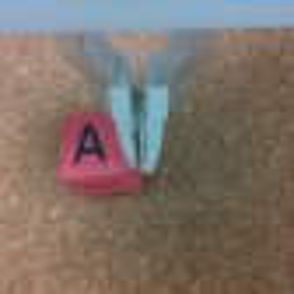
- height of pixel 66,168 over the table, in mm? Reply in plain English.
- Its height is 42mm.
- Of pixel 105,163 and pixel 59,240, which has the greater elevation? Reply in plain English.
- It's pixel 105,163.
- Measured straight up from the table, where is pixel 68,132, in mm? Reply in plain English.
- It's 44mm up.
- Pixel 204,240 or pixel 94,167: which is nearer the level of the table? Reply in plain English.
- It's pixel 204,240.
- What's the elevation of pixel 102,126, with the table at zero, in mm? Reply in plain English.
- It's 45mm up.
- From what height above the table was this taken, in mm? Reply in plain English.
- The camera is at 204mm.
